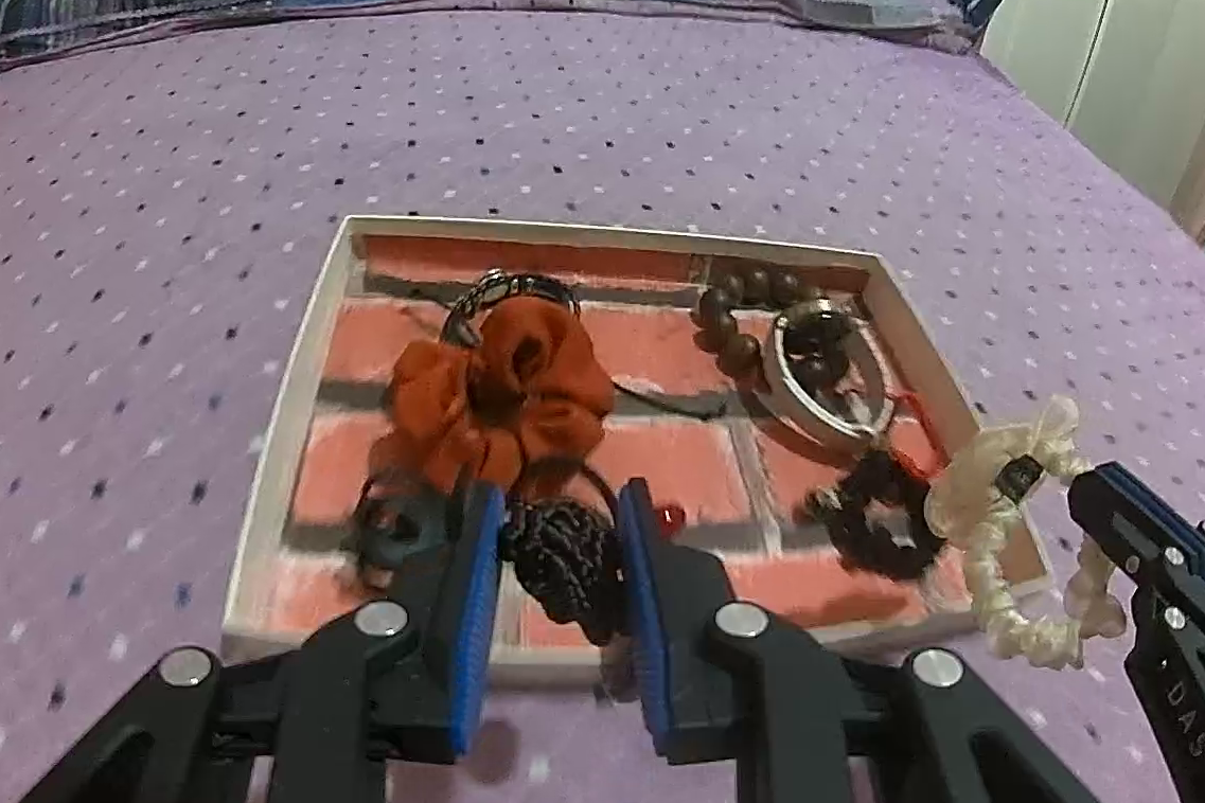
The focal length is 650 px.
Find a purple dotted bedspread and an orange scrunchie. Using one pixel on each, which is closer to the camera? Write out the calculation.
Purple dotted bedspread: pixel (4, 254), depth ~ 35.6 cm
Orange scrunchie: pixel (523, 397), depth ~ 27.3 cm
Comparison: 27.3 < 35.6
Closer to the camera: orange scrunchie
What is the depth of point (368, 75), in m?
0.620
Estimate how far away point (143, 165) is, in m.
0.459
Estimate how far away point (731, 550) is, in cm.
25.9
